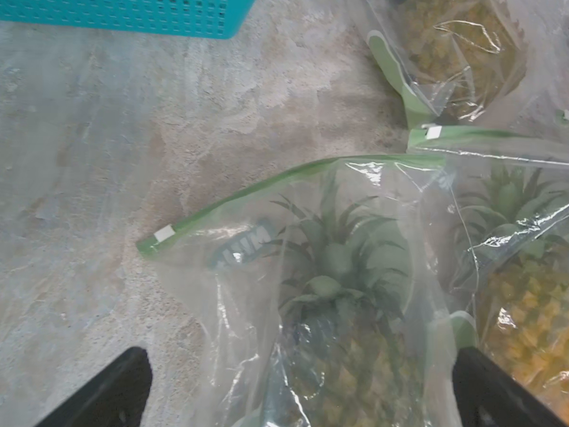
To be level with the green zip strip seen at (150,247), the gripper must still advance 143 millimeters.
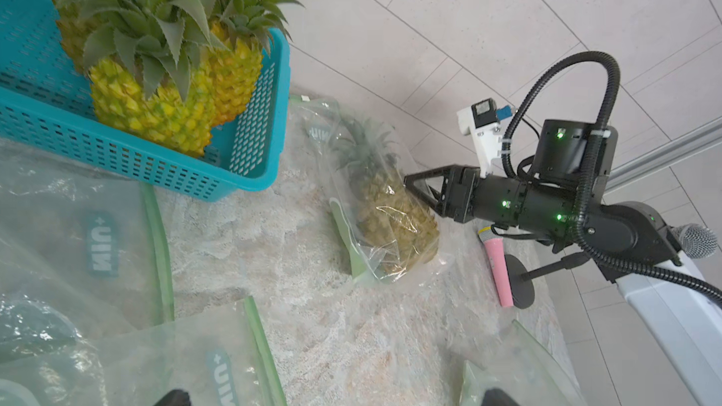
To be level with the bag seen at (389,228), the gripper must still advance 325 millimeters.
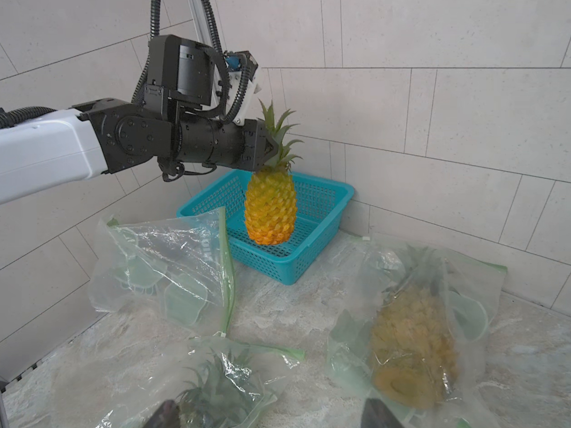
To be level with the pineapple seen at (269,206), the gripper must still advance 438 millimeters.
